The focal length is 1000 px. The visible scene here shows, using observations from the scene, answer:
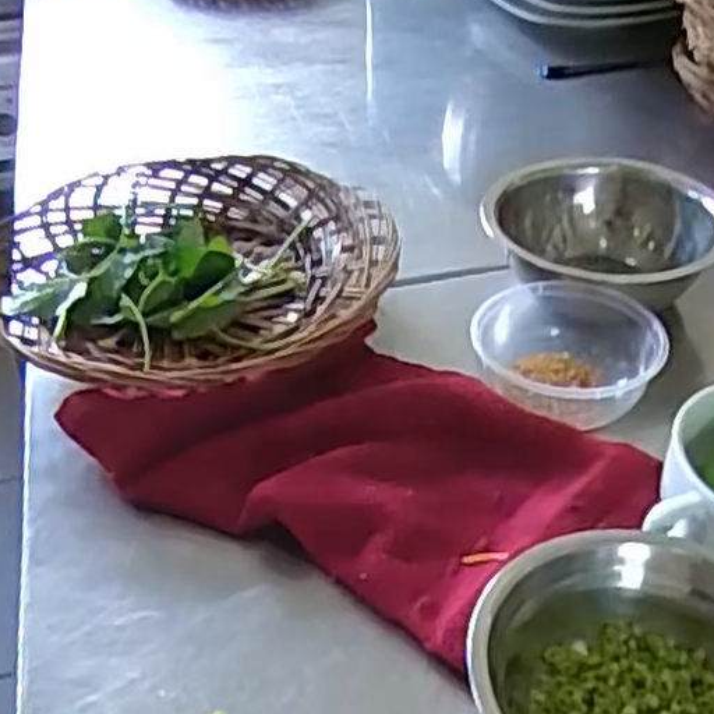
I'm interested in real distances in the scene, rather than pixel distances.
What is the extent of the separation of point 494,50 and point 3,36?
1.347 meters

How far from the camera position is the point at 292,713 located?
0.405 metres

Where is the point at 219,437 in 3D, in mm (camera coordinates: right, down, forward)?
(-70, 40, 506)

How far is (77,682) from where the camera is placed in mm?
417

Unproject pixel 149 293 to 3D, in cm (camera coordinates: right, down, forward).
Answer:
(-12.2, -3.7, 58.0)

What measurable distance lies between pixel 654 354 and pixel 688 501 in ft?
0.379

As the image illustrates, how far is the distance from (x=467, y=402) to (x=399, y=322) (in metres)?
0.109

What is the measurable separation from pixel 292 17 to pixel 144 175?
1.446ft

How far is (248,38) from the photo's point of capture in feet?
3.377

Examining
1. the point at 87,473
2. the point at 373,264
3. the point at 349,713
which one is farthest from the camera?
the point at 373,264

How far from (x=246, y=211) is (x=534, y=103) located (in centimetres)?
41.7

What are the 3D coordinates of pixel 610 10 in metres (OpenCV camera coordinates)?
(0.253, -0.347, 1.000)

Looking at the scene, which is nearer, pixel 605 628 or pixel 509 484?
pixel 605 628

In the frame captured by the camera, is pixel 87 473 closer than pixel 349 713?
No

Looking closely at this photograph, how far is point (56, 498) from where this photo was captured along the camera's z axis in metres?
0.501

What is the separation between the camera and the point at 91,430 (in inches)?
20.02

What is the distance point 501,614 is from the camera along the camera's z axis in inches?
16.10

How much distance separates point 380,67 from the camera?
3.117ft

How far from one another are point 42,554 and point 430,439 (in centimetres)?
19.6

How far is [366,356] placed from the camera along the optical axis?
573mm

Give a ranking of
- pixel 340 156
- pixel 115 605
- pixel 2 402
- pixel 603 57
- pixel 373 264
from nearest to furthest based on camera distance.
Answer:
pixel 115 605
pixel 373 264
pixel 340 156
pixel 603 57
pixel 2 402

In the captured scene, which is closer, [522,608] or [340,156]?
[522,608]

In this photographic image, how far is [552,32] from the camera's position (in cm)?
96.7
